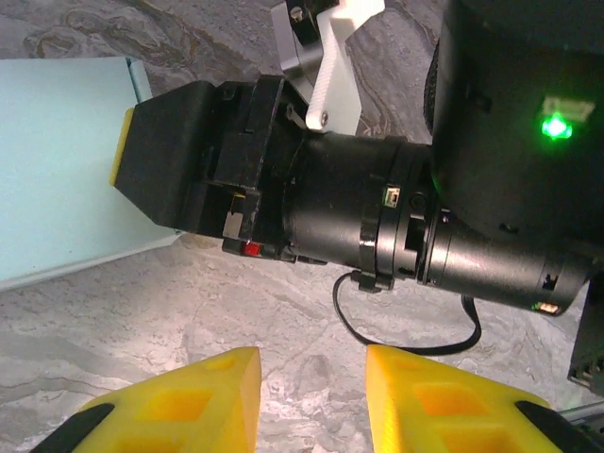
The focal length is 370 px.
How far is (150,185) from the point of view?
14.2 centimetres

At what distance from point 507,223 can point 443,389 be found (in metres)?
0.04

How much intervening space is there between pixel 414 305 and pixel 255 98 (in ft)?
0.89

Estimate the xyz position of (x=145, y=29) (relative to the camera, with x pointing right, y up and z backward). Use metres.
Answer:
(-0.108, 0.133, -0.247)

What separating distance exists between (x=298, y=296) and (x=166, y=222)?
0.543 feet

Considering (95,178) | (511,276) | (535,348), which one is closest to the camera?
(511,276)

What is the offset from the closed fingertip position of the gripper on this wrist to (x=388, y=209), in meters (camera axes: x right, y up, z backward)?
(0.027, 0.041, -0.033)

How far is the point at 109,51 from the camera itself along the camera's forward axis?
0.771 ft

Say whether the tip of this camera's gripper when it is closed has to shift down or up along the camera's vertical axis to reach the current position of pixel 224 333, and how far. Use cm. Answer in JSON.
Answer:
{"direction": "down", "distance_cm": 3.9}

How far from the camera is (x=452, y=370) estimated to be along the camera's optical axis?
0.243 feet

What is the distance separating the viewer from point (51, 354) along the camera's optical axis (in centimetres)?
20.7

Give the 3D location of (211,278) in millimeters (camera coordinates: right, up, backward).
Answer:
(-65, -36, -255)

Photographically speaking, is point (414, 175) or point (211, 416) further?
point (414, 175)

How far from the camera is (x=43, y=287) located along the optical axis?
208 millimetres

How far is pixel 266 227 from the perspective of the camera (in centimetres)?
13.6

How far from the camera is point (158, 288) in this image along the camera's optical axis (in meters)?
0.24

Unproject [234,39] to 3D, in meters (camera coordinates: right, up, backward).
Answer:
(-0.054, 0.142, -0.278)

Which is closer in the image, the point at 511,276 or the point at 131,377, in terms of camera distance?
the point at 511,276

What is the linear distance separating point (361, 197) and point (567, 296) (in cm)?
7.1

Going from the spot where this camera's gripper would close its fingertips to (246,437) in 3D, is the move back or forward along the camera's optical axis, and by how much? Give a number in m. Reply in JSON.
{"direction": "back", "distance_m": 0.018}

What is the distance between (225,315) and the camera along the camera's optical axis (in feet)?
0.84

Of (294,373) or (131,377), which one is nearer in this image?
(131,377)

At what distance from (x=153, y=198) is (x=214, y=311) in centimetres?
13.3

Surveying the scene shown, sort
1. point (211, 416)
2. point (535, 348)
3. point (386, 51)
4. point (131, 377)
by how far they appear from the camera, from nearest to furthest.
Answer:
point (211, 416) < point (131, 377) < point (386, 51) < point (535, 348)

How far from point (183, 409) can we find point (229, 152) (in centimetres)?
8.6

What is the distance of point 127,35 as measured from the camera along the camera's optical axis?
0.792 ft

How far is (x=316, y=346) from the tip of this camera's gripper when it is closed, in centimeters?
20.6
